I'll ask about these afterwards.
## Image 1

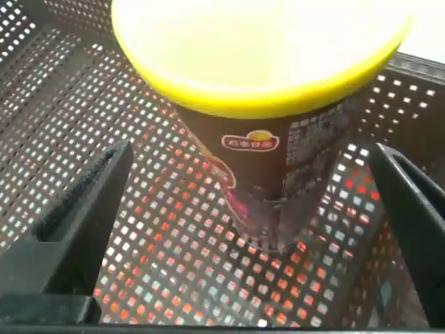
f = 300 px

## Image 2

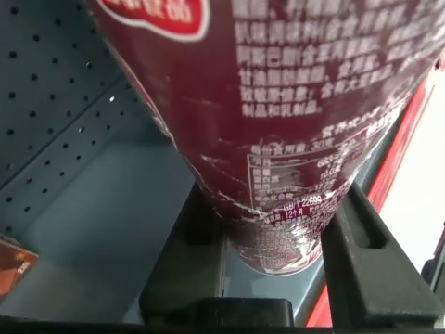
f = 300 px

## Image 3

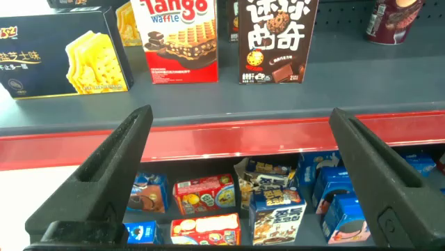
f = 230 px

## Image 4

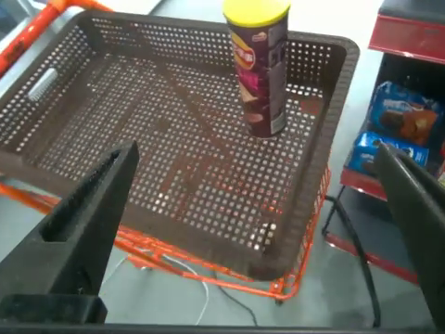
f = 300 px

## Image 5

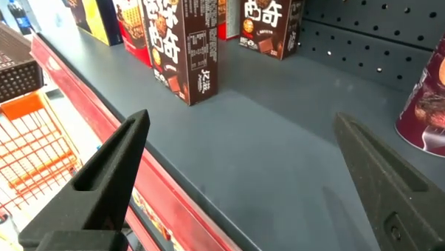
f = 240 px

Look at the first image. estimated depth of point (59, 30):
38.9 centimeters
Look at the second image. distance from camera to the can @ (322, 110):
4.1 centimeters
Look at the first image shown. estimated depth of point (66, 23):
37.8 centimeters
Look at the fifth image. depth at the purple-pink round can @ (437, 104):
21.8 centimeters
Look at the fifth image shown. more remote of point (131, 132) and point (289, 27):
point (289, 27)
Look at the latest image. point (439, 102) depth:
21.5 centimeters
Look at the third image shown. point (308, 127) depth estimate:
25.4 centimeters
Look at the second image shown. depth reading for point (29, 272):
30.0 centimeters
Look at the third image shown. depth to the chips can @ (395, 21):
39.2 centimeters
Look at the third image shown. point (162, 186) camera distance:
55.4 centimeters
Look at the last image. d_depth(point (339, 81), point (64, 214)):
26.6 centimeters
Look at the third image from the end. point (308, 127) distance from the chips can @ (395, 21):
31.0 centimeters
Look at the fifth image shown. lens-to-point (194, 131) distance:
25.5 centimeters
